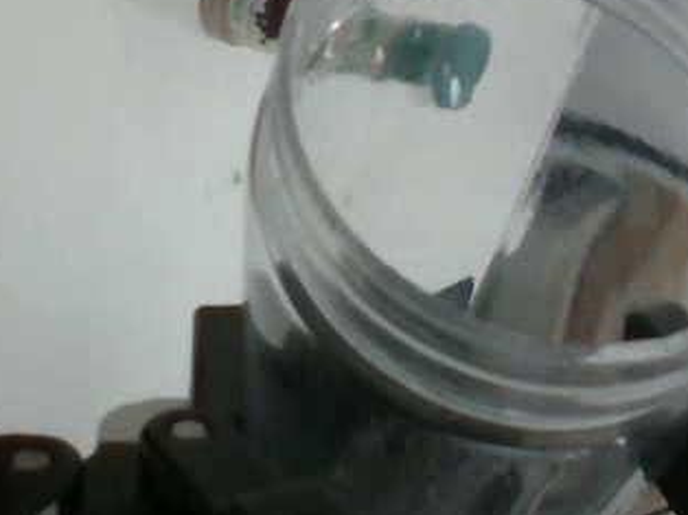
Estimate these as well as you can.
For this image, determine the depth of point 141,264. About 50.9 cm
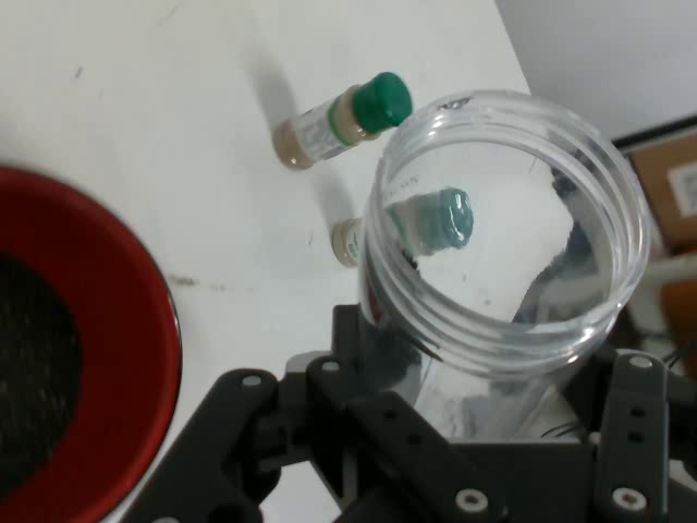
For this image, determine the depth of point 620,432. About 11.6 cm
